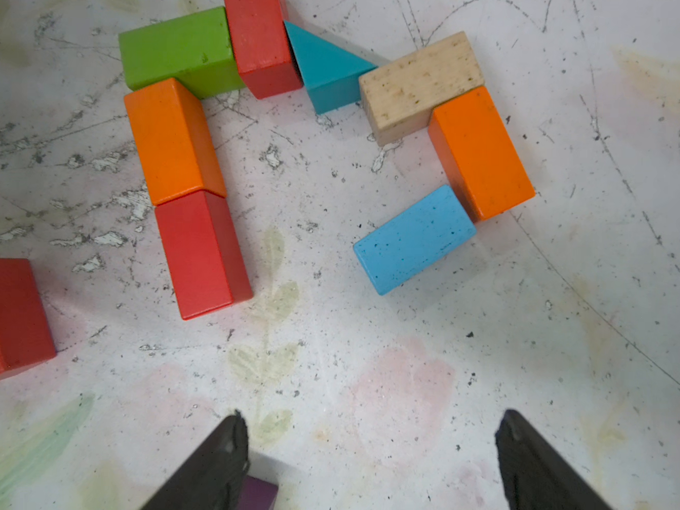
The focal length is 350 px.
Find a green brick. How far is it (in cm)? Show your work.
Location: (182, 47)
Edges: (125, 74), (231, 47)
Size in pixels = √((231 − 125)² + (74 − 47)²) = 109 px
True size ≈ 6.0 cm
Depth = focal length × true size / size in pixels = 350 × 6.0 / 109 = 19.3 cm
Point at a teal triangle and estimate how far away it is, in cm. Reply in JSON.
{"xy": [329, 65], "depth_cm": 18.1}
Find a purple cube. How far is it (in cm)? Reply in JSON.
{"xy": [257, 498], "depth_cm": 18.1}
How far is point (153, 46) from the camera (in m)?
0.187
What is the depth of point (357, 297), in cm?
20.2
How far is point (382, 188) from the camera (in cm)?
20.6
